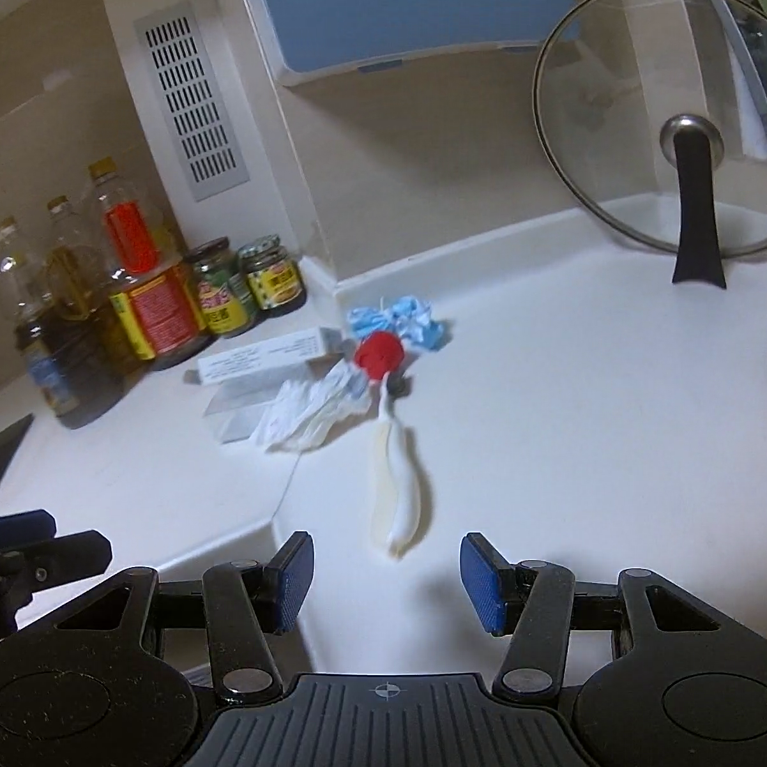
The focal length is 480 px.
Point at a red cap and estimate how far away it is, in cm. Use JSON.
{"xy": [382, 354], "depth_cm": 38.2}
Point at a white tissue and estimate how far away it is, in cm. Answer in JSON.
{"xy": [297, 423], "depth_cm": 32.3}
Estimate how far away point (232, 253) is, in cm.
55.8
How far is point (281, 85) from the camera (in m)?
0.341
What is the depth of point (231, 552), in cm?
28.8
